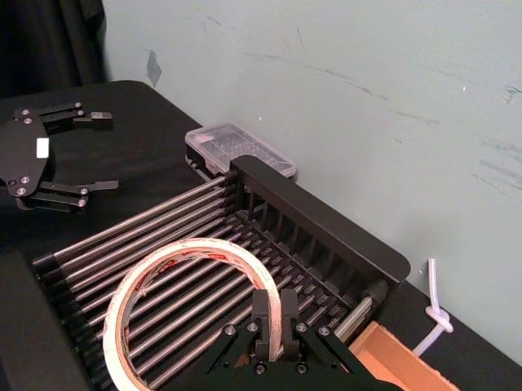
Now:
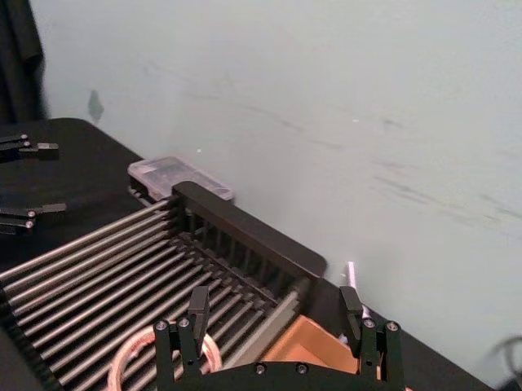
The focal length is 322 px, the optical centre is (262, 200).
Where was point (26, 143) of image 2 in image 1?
[80, 112]
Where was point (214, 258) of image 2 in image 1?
[273, 242]
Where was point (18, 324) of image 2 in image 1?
[76, 299]
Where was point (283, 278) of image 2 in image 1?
[352, 275]
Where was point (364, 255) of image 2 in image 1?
[451, 253]
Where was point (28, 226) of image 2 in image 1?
[80, 204]
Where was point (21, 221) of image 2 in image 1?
[74, 199]
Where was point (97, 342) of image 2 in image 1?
[150, 327]
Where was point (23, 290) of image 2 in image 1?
[80, 267]
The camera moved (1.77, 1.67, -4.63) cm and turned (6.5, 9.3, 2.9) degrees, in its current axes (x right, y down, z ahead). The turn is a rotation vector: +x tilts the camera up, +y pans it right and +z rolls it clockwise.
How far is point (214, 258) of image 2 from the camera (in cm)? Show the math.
Same point in image 1: (273, 242)
Lens distortion: small
Without the rotation = (273, 242) rotated by (-6.5, -9.3, -2.9) degrees = (223, 281)
Parallax in y = 281 - 258 = 23 px
Pixels from centre = 281 - 200 = 81 px
Depth = (focal length · move down - pixels from centre · move ahead) / parallax = (322 · 1.67 - 81 · (-4.63)) / 23 = (537.74 - (-375.03)) / 23 = 912.77 / 23 = 39.7 cm
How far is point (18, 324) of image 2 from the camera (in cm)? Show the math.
Same point in image 1: (76, 299)
Lens distortion: small
Without the rotation = (76, 299) rotated by (-6.5, -9.3, -2.9) degrees = (-6, 368)
Parallax in y = 368 - 324 = 44 px
Pixels from centre = 368 - 200 = 168 px
Depth = (focal length · move down - pixels from centre · move ahead) / parallax = (322 · 1.67 - 168 · (-4.63)) / 44 = (537.74 - (-777.84)) / 44 = 1315.58 / 44 = 29.9 cm
